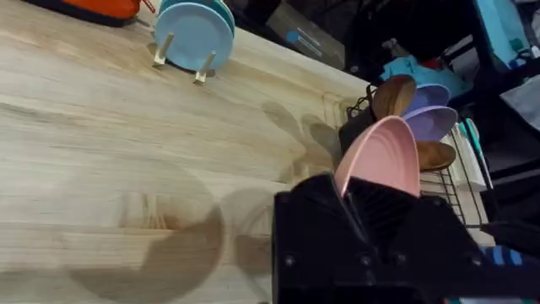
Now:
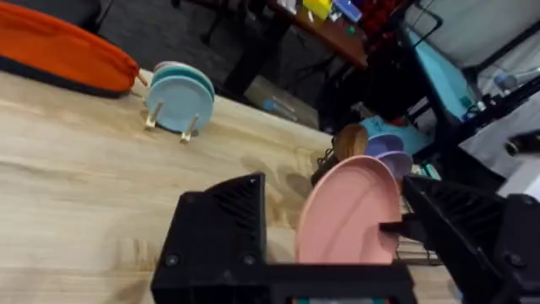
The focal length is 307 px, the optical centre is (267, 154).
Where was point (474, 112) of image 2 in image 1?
[525, 58]
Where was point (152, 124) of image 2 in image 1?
[161, 61]
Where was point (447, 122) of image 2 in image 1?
[493, 68]
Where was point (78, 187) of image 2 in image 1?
[78, 134]
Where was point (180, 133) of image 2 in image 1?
[193, 72]
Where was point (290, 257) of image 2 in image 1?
hidden
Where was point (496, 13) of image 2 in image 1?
out of view
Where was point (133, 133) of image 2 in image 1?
[140, 70]
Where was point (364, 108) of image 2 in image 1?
[397, 46]
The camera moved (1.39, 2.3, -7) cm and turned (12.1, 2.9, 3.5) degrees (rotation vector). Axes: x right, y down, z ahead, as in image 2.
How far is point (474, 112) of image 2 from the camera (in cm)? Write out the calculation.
Same point in image 1: (525, 58)
Lens distortion: small
Without the rotation = (525, 58) rotated by (-12.1, -2.9, -3.5) degrees = (485, 114)
Shift in x = 485 - 474 = 11 px
Pixels from centre = 485 - 267 = 218 px
Depth = (focal length * move right - pixels from centre * move ahead) / shift = (307 * 1.39 - 218 * (-7)) / 11 = (426.73 - (-1526)) / 11 = 1952.73 / 11 = 177.5 cm
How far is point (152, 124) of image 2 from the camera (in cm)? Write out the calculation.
Same point in image 1: (161, 61)
Lens distortion: small
Without the rotation = (161, 61) rotated by (-12.1, -2.9, -3.5) degrees = (144, 134)
Shift in y = 134 - 124 = 10 px
Pixels from centre = 134 - 154 = -20 px
Depth = (focal length * move down - pixels from centre * move ahead) / shift = (307 * 2.3 - (-20) * (-7)) / 10 = (706.1 - 140) / 10 = 566.1 / 10 = 56.6 cm
